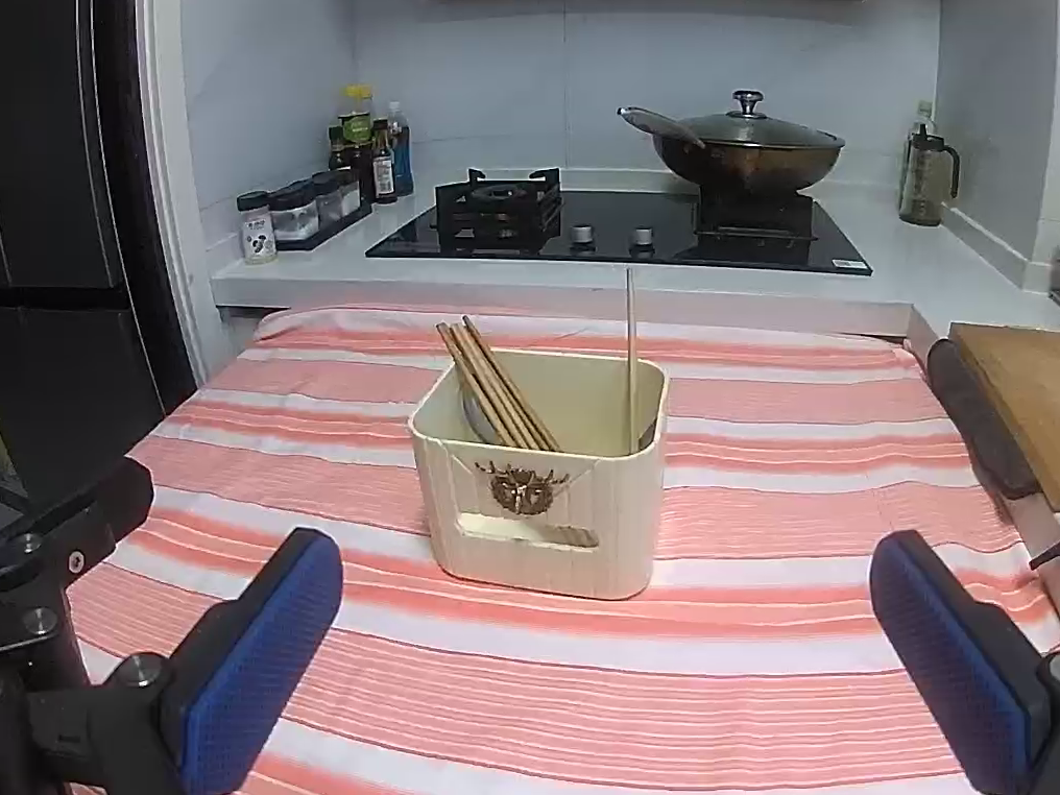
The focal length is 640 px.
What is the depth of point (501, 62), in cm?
124.7
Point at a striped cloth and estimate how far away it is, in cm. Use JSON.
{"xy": [496, 780], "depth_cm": 28.8}
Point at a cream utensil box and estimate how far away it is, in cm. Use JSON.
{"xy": [571, 522], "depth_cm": 38.9}
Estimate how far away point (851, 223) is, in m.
1.09
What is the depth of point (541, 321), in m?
0.78
